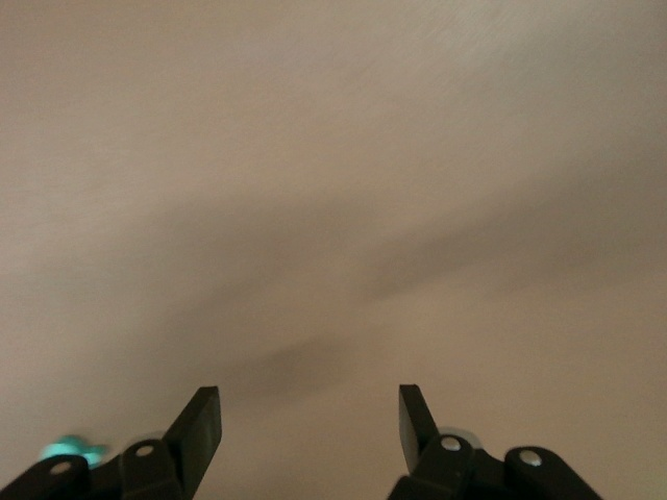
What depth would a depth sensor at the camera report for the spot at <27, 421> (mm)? ~282 mm
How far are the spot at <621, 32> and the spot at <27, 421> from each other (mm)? ~444 mm
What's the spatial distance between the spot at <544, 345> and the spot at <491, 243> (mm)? ~82 mm
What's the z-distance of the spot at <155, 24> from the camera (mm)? ~212 mm
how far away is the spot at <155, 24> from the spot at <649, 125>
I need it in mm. ~277 mm
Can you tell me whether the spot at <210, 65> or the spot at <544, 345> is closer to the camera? the spot at <210, 65>
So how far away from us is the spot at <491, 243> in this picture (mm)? ~245 mm
